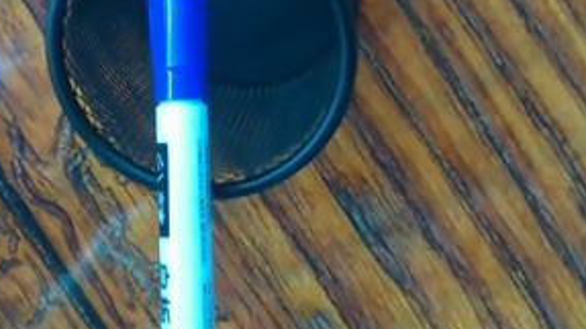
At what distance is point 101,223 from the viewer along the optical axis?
394mm

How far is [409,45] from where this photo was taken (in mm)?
350

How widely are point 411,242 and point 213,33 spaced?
0.382 ft

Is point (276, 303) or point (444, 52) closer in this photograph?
point (444, 52)

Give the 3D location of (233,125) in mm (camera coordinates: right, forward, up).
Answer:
(-21, 323, 14)

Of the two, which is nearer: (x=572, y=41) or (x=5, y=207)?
(x=572, y=41)

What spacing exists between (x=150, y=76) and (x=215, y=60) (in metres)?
0.038

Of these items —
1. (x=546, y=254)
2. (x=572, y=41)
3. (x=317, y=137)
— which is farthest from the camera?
(x=546, y=254)

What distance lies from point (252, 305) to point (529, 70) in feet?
0.494

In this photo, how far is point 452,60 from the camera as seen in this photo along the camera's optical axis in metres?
0.350

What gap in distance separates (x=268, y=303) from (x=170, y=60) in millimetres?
254

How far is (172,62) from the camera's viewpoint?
0.514 ft

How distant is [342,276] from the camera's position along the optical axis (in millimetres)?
390

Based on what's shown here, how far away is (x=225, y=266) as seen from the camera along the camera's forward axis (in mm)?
395

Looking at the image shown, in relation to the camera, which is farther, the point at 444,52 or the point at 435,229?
the point at 435,229

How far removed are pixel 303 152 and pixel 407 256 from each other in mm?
131

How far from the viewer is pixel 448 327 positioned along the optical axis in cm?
39.4

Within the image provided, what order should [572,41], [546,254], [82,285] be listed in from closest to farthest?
[572,41] → [546,254] → [82,285]

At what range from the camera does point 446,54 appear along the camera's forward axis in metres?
0.350

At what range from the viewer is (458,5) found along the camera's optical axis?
0.342m

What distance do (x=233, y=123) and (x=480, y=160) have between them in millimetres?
101

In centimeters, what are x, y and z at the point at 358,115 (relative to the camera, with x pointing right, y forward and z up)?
(2.5, 36.3, 1.9)

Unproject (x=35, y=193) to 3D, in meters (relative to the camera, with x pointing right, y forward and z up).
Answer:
(-0.111, 0.391, -0.012)
